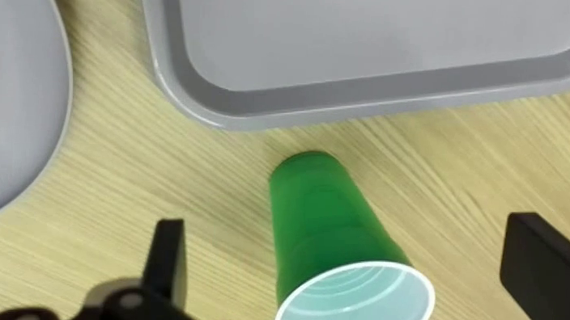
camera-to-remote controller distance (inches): Remote controller not visible
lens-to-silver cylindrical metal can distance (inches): No silver cylindrical metal can in this image
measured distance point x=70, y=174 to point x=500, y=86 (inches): 11.2
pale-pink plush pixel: Not in this picture
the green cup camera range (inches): 13.6
